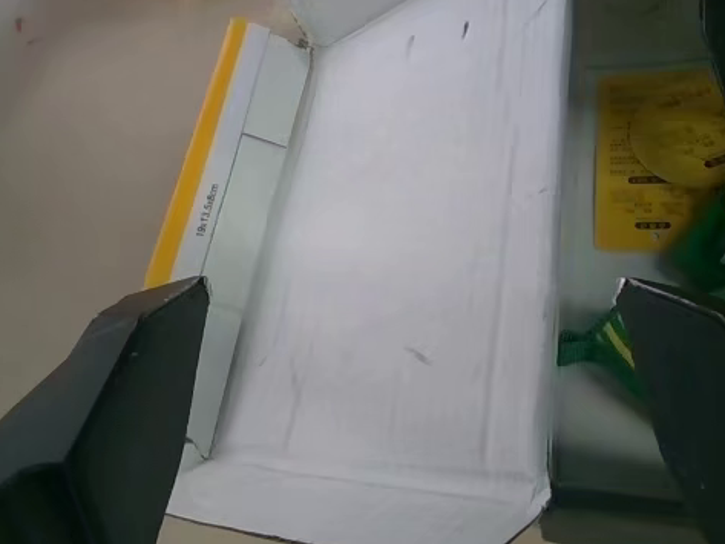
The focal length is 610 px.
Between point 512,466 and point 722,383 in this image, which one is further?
point 512,466

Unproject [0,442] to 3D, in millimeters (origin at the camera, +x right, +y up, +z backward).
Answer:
(-37, -17, -61)

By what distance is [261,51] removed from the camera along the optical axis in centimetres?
23.7

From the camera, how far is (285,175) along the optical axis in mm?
235

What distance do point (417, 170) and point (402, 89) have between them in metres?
0.04

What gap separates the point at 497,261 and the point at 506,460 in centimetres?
4.8

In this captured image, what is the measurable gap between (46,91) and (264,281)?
21.4 cm

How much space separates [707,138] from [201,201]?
0.18m

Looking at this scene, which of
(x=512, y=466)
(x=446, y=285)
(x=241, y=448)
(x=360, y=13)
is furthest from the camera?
(x=360, y=13)

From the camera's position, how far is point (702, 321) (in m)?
0.08

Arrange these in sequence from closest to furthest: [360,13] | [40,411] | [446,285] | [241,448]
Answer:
1. [40,411]
2. [446,285]
3. [241,448]
4. [360,13]

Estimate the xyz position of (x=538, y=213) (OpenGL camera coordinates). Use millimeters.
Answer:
(42, 14, -143)

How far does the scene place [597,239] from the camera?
0.683 feet

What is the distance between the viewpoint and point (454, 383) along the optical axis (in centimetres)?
14.1

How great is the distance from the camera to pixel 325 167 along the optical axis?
8.66 inches

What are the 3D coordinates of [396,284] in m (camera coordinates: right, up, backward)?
(0.009, -0.003, -0.169)

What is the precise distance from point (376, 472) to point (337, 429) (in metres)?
0.02

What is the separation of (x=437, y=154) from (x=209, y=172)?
88 millimetres

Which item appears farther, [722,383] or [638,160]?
[638,160]

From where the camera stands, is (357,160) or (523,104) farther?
(357,160)

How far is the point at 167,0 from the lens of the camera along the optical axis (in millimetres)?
332

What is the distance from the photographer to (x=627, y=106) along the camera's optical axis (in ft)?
0.73

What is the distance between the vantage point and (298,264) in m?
0.21
